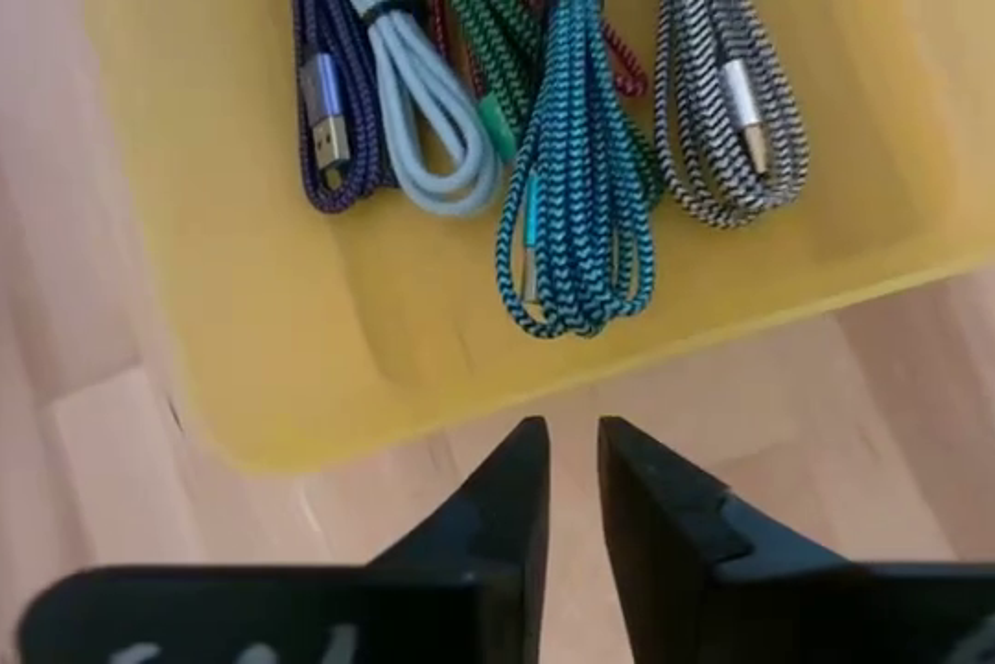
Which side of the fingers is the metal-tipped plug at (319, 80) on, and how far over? Left: 2.7 in.
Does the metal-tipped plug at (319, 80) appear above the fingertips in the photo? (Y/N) Y.
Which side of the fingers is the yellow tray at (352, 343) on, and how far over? Left: 2.4 in.
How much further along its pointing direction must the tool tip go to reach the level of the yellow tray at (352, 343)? 2.8 in.
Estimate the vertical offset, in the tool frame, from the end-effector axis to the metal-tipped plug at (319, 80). Up: 2.5 in.
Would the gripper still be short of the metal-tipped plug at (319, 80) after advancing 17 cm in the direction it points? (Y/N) N.
